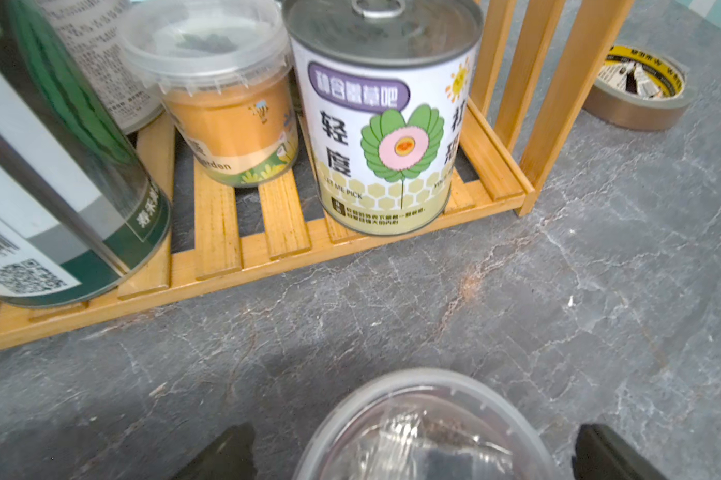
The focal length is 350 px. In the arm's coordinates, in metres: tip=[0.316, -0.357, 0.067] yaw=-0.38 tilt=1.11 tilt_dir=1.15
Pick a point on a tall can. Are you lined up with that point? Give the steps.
Tall can: at (386, 31)
Going straight down, the gripper lands at: (410, 447)
Offset right in the image: about -0.012 m
Offset up in the image: about 0.118 m
Image right, in the arm's axes = (cos(yaw), sin(yaw)) = (cos(-0.38), sin(-0.38)) = (0.929, -0.371)
Image up, in the arm's axes = (-sin(yaw), cos(yaw)) = (0.371, 0.929)
Move = offset right * image right + offset up * image up = -0.012 * (0.929, -0.371) + 0.118 * (0.371, 0.929) = (0.033, 0.114) m
Target = tip + move = (0.316, -0.357) + (0.033, 0.114) = (0.349, -0.243) m
Distance to move = sqrt(0.033^2 + 0.114^2) = 0.119 m
Lined up (within 0.02 m)? 0.119 >= 0.02, so no
